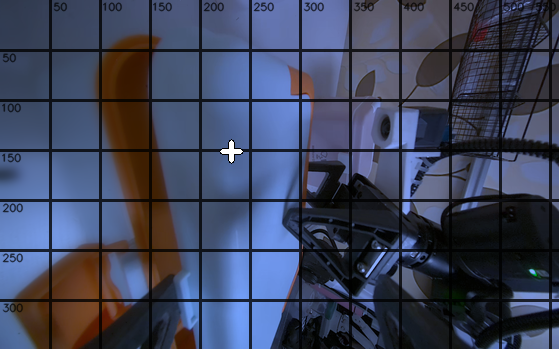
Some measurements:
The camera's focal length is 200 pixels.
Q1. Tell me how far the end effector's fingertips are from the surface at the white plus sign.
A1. 6.4 cm

